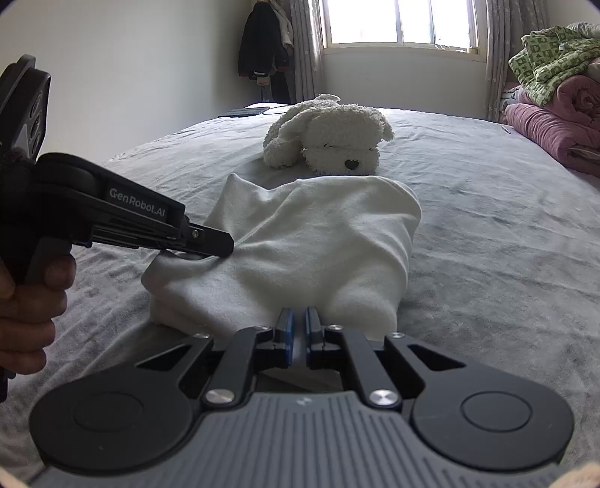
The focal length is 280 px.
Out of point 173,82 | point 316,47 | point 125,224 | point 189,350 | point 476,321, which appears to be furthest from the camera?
point 316,47

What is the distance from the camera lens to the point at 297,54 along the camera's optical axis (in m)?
2.05

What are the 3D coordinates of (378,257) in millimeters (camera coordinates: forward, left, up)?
(156, -44, -5)

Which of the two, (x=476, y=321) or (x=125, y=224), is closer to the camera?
(x=125, y=224)

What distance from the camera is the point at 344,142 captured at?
0.38 metres

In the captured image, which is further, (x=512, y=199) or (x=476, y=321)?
(x=512, y=199)

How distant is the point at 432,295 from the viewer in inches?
7.62

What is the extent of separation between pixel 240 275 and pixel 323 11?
2817mm

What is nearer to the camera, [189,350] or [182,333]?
[189,350]

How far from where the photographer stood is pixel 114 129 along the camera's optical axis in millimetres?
1334

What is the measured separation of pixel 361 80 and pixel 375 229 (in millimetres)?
2479

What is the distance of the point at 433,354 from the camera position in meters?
0.07

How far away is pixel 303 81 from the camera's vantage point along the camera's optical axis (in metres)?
2.19

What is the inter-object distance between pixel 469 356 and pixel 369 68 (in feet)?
8.33

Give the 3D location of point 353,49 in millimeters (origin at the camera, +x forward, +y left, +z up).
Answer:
(1983, -460, 1768)

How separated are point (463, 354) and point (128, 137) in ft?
6.39

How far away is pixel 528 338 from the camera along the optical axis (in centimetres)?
14.1

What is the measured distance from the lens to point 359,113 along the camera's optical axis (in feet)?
1.22

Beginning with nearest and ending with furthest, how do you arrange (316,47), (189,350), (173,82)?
(189,350)
(173,82)
(316,47)

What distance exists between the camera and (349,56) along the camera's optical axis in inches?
80.06

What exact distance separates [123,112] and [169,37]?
674 millimetres

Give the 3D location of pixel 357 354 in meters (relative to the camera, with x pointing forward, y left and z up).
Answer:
(0.077, -0.016, -0.031)

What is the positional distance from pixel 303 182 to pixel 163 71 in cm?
199.0
